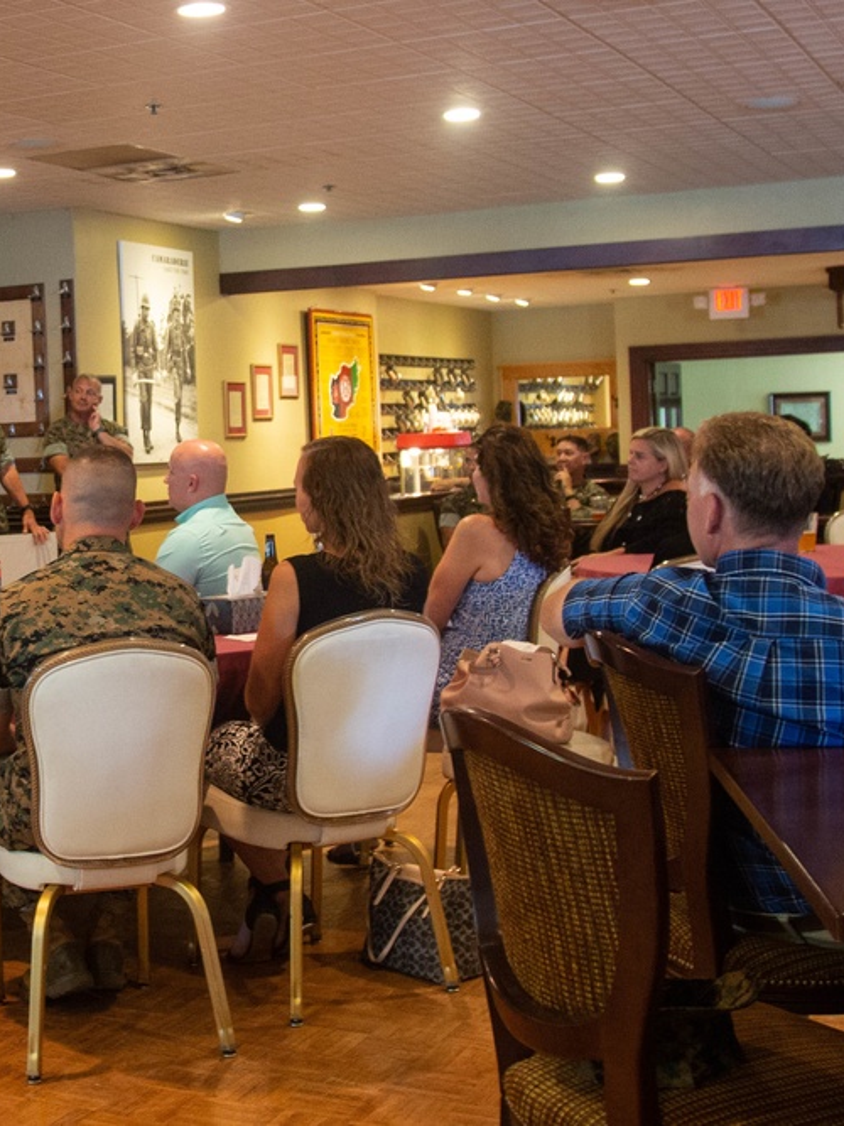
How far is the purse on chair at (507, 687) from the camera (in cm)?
413.7
